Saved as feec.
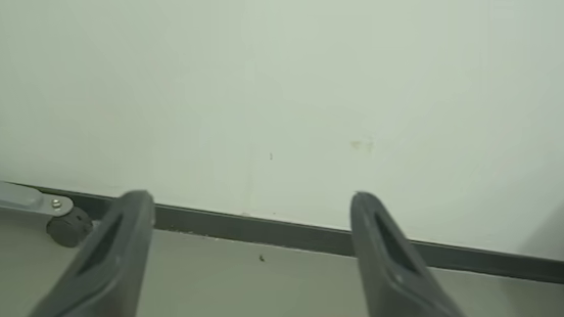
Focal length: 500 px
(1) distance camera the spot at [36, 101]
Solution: 69.7 cm
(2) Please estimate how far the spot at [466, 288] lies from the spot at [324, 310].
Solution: 25.3 cm
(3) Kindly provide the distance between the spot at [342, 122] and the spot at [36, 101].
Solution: 44.0 cm
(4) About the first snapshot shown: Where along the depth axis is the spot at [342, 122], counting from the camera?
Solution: 71.3 cm
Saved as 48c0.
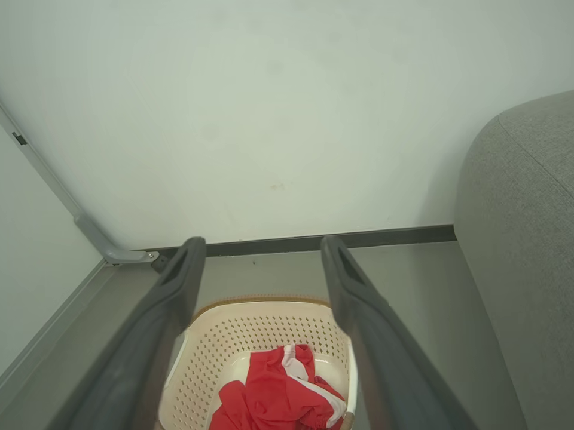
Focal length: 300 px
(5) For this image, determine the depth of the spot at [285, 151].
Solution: 63.5 cm
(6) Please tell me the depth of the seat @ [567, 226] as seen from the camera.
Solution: 26.2 cm
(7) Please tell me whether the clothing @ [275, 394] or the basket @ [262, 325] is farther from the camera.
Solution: the basket
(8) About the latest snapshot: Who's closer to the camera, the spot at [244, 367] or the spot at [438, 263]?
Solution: the spot at [244, 367]
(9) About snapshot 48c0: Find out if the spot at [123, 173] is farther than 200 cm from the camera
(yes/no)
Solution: no
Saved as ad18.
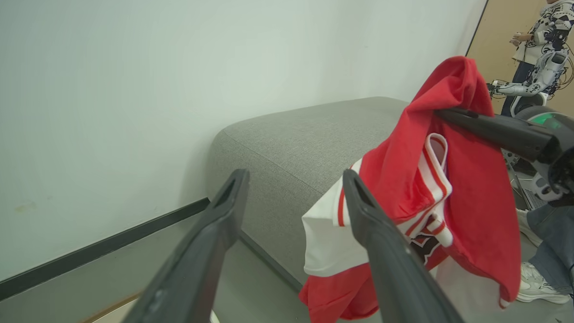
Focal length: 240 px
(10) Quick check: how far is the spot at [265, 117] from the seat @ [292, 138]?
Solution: 17.0 cm
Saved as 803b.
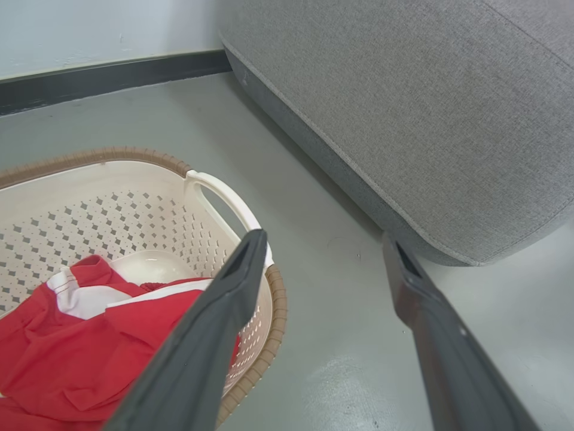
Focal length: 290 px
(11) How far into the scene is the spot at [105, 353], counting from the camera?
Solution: 25.3 cm
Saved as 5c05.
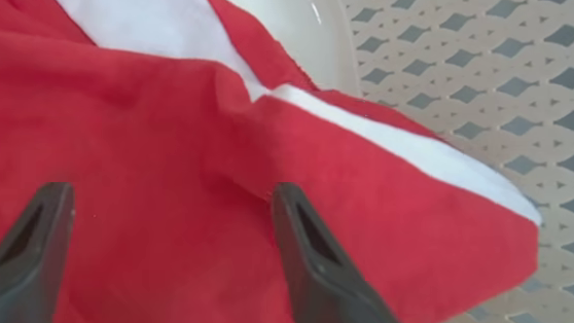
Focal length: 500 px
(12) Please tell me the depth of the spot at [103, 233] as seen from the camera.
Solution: 11.9 cm
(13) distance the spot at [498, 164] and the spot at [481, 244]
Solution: 5.4 cm
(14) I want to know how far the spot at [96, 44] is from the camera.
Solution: 13.5 cm
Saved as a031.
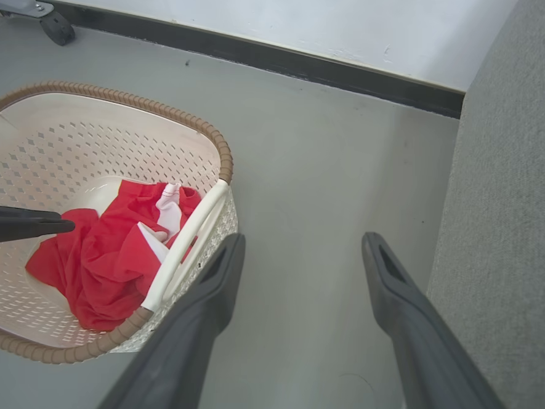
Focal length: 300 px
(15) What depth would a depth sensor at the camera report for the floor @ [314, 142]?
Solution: 47.3 cm
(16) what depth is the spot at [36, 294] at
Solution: 36.5 cm
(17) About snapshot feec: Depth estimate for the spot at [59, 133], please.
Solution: 72.3 cm
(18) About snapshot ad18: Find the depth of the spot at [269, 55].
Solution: 74.5 cm
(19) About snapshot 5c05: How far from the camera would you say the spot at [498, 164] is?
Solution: 17.3 cm
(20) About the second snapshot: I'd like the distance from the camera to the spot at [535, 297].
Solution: 28.5 cm
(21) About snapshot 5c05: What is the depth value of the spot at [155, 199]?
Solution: 12.4 cm
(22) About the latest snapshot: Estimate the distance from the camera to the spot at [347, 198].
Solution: 41.5 cm
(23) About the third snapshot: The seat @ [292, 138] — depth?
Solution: 59.1 cm
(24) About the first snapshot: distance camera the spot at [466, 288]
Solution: 81.4 cm
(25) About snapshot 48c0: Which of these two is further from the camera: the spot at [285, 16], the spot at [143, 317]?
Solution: the spot at [285, 16]
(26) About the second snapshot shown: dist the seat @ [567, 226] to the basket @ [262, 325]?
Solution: 45.5 cm
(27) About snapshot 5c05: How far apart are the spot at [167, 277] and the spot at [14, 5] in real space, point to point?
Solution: 8.9 cm
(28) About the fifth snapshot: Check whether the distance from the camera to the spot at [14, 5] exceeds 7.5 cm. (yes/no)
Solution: yes
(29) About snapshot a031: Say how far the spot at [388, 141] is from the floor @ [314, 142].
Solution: 11.3 cm
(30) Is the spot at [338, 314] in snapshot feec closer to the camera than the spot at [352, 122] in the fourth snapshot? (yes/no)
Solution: no
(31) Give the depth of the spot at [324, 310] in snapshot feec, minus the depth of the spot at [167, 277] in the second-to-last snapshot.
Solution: 61.3 cm
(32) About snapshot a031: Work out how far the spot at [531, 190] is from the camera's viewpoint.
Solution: 12.6 cm
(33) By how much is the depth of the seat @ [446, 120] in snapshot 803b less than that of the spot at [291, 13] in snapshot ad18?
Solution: 46.1 cm
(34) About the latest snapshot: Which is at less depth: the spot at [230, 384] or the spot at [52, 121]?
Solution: the spot at [230, 384]
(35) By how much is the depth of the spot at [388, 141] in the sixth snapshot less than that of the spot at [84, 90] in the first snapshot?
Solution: 23.5 cm
